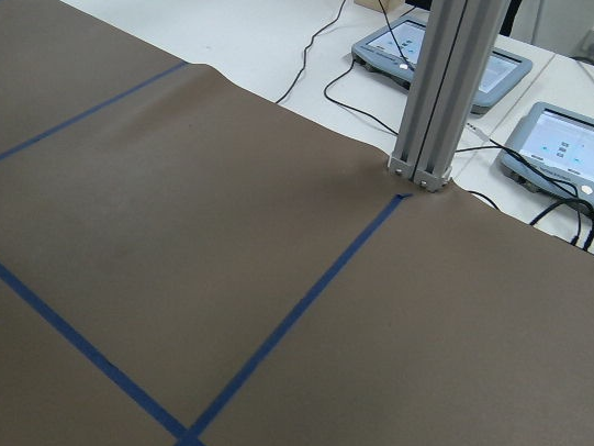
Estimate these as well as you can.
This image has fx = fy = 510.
Prompt: Is the spot at x=316, y=419 more than 20cm from where the picture was taken? (yes/no)
Response: yes

Prompt: In this photo, does the spot at x=297, y=100 lie less than 70cm from the point the shot was taken from? (yes/no)
Response: no

Prompt: what's the real distance the spot at x=62, y=67 to the spot at x=345, y=178
(in cm) Tell me briefly.
Response: Somewhere around 46.0cm.

Prompt: Please determine how far apart the spot at x=438, y=191 and the spot at x=321, y=231 are. (in cm) Tell me briefly.
Response: They're about 15.4cm apart.

Prompt: How do the spot at x=62, y=67 and the spot at x=438, y=191 compare, which is closer to the camera? Tell me briefly.
Response: The spot at x=438, y=191, I think.

Prompt: Say which is more distant from the camera: the spot at x=189, y=136 or the spot at x=321, y=231. Tell me briefly.
Response: The spot at x=189, y=136.

Prompt: Work out how far the spot at x=345, y=178 is from the camera's viewpoint. (in cm) Tell me briefly.
Response: The depth is 60.5cm.

Prompt: What distance is there between the spot at x=316, y=419 and the spot at x=189, y=136? (in cm) Tell me briefly.
Response: Straight line: 38.7cm.

